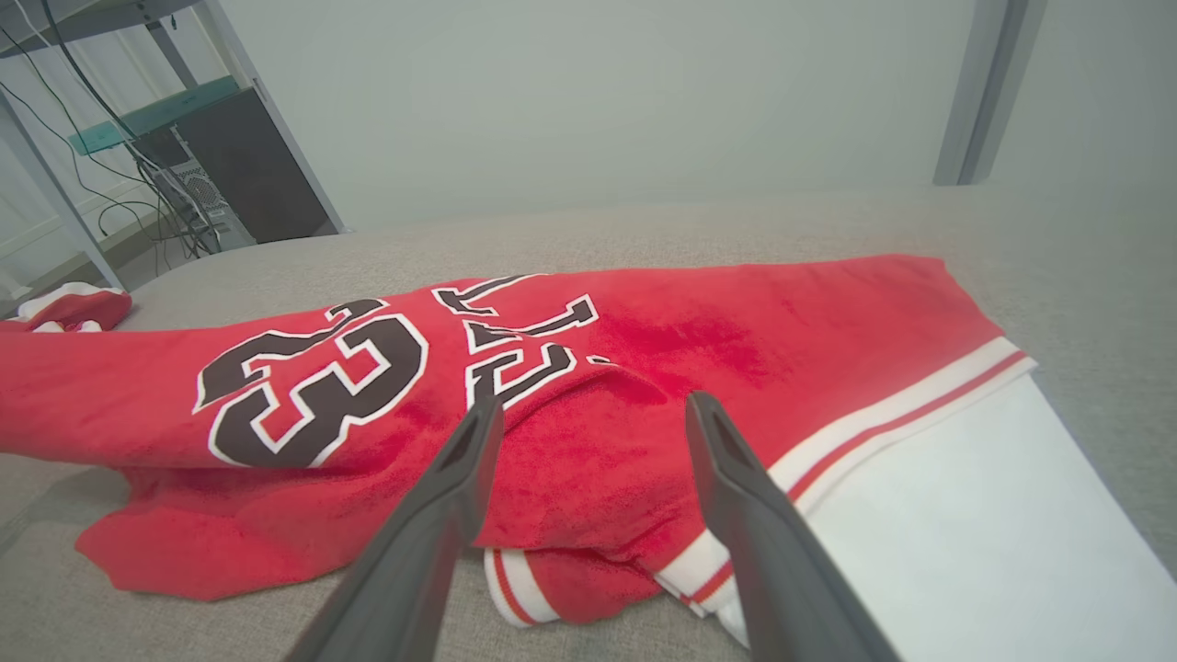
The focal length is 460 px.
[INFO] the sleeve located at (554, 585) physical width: 2.2 centimeters
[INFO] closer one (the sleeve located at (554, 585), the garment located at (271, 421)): the sleeve
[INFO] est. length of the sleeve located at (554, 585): 5.2 centimeters
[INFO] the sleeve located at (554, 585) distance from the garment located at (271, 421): 11.1 centimeters
